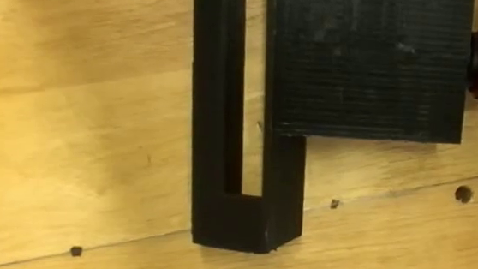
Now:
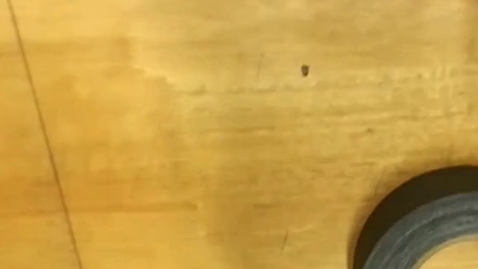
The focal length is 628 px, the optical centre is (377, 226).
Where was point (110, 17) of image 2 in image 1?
out of view
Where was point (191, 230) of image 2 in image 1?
out of view
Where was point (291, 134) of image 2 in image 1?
out of view
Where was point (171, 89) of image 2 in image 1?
out of view
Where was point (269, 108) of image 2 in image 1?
out of view
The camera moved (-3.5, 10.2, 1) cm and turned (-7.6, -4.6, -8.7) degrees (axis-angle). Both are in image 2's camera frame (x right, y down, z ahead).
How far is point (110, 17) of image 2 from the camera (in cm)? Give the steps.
Same point in image 1: out of view, so can't triangulate
Depth ≈ 31.8 cm
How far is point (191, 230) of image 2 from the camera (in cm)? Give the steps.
Same point in image 1: out of view, so can't triangulate
Depth ≈ 36.3 cm
